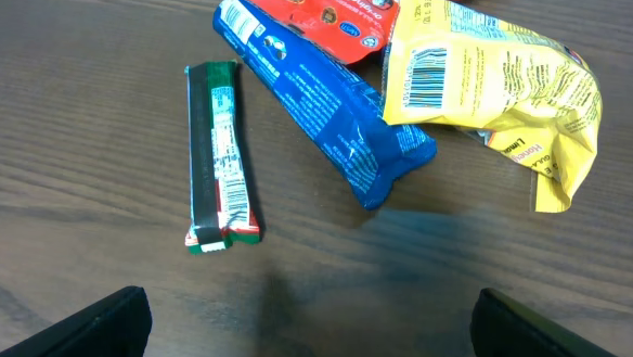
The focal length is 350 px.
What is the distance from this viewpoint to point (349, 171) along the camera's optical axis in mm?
189

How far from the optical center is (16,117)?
23.4 centimetres

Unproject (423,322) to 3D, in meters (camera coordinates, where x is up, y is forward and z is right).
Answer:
(-0.071, 0.172, 0.052)

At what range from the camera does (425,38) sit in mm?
198

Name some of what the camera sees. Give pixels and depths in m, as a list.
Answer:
- long blue packet (327, 115): 0.195 m
- red packet (317, 12): 0.218 m
- puffed yellow packet (501, 84): 0.179 m

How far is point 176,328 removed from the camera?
0.17 metres

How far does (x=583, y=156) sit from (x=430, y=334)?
4.69 inches

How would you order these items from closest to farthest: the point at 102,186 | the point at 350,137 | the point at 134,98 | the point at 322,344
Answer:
1. the point at 322,344
2. the point at 350,137
3. the point at 102,186
4. the point at 134,98

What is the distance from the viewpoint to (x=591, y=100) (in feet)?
0.58

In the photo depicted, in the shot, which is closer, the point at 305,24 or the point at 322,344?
the point at 322,344

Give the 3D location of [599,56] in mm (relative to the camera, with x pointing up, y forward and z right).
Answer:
(91, 269, 213)

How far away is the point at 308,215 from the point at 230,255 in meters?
0.05

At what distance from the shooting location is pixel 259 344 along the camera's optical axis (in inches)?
6.54

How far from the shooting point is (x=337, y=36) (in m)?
0.21

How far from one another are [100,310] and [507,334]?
0.09m

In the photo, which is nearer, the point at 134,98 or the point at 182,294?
the point at 182,294

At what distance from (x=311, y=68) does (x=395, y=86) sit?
1.90 inches

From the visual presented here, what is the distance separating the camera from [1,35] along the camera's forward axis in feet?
0.91
